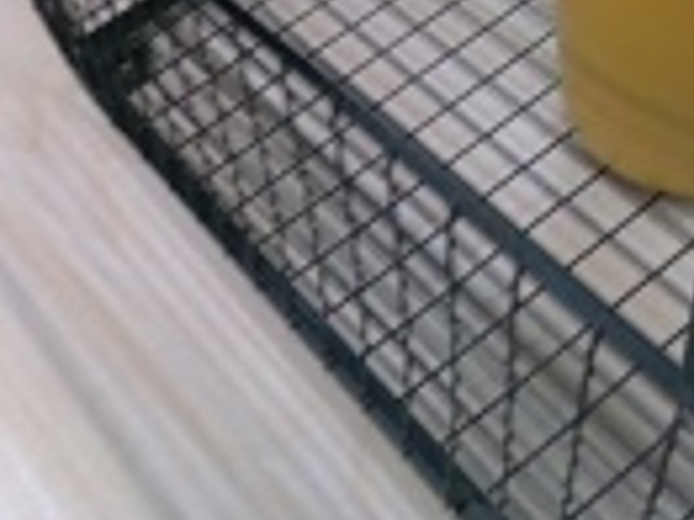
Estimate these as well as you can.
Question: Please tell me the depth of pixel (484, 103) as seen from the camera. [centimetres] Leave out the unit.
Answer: 30.1

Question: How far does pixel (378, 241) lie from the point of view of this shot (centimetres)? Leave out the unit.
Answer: 28.6

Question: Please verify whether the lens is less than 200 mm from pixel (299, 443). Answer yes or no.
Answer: No.

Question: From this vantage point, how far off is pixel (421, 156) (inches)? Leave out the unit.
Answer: 6.6

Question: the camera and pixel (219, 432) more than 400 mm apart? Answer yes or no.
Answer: No.

